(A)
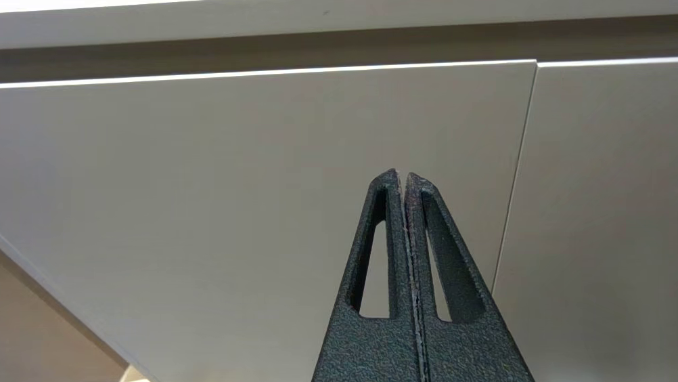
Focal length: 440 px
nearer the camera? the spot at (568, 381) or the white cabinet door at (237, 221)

the white cabinet door at (237, 221)

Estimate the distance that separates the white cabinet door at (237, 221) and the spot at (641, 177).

342 millimeters

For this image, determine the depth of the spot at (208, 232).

438 millimeters

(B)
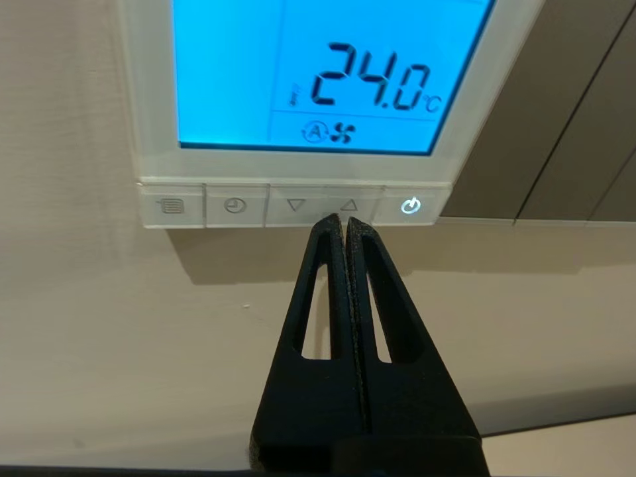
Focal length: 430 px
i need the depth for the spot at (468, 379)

265 millimeters

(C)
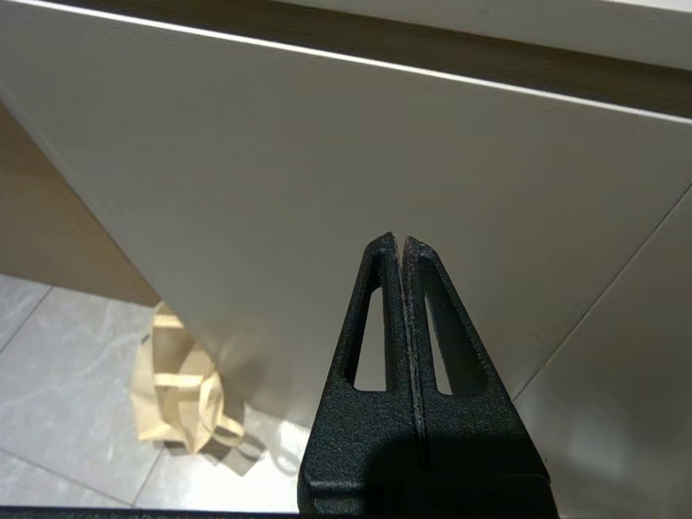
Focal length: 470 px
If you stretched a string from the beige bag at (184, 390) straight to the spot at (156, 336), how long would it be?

116 millimeters

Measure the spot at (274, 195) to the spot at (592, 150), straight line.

248 millimeters

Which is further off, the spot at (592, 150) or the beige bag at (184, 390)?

the beige bag at (184, 390)

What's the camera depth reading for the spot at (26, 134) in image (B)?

107 millimeters

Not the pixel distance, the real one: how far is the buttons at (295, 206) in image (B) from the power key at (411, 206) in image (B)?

36 millimeters

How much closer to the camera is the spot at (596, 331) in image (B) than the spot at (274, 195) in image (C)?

147 millimeters

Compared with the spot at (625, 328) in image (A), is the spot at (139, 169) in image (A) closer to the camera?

yes

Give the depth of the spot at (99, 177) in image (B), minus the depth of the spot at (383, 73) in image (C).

-146 millimeters

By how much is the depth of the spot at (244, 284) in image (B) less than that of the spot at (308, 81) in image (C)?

127 millimeters

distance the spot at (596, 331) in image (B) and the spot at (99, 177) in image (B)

275 millimeters

